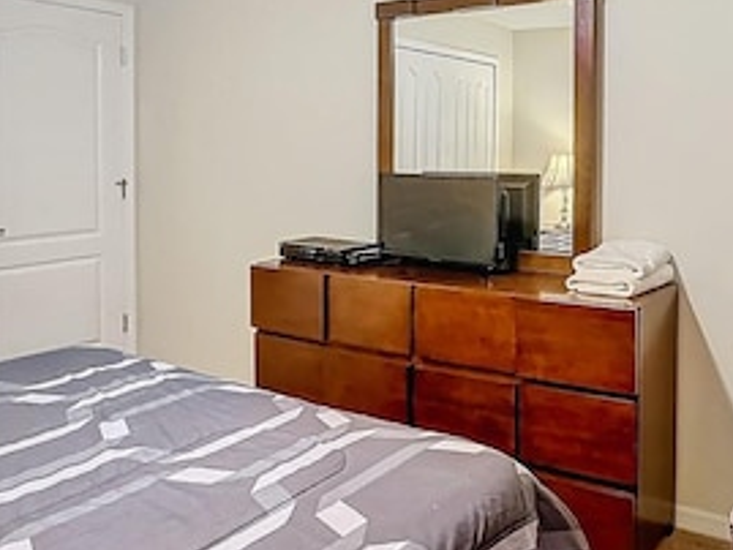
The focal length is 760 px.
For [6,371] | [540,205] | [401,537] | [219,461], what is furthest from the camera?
[540,205]

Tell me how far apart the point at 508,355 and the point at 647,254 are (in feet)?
1.88

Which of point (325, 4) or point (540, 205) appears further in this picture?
point (325, 4)

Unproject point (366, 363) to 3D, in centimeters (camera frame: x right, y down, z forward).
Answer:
(2, 30, 293)

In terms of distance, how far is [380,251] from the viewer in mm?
3173

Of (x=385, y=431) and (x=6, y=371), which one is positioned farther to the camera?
(x=6, y=371)

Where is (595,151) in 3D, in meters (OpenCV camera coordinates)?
(0.85, -0.46, 2.68)

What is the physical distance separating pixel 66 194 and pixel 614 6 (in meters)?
2.91

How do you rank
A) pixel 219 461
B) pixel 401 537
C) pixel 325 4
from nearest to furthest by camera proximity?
pixel 401 537 < pixel 219 461 < pixel 325 4

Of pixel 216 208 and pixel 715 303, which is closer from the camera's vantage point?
pixel 715 303

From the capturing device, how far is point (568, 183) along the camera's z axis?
9.03 feet

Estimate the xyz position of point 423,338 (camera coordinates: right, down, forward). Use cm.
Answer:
(22, 21, 274)

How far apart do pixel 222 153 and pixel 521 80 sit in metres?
1.78

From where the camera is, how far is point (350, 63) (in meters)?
3.38

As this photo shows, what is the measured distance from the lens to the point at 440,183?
297 cm

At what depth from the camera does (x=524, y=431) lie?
100 inches

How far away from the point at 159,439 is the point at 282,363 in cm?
150

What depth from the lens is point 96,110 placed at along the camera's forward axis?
4.18 metres

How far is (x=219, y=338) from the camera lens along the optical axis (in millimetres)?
4164

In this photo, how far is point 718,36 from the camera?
92.7 inches

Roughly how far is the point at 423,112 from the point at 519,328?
3.60ft

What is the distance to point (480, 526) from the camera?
1374mm

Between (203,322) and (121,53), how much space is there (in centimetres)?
153
